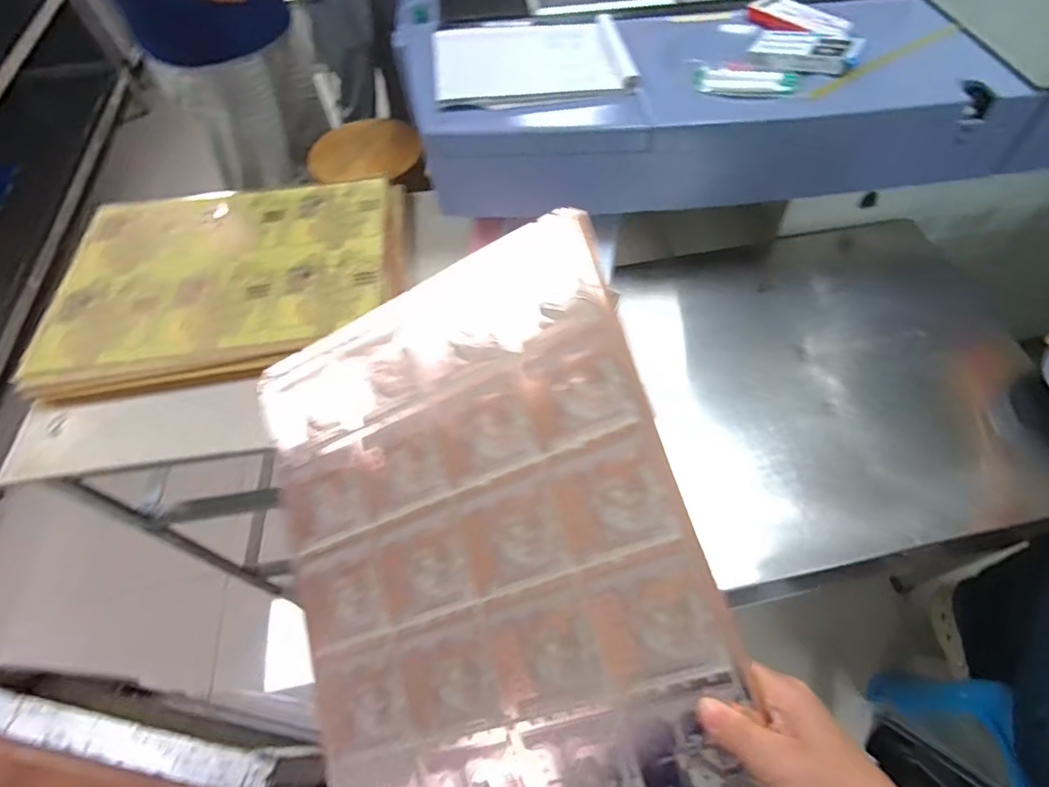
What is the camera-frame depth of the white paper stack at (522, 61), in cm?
86.0
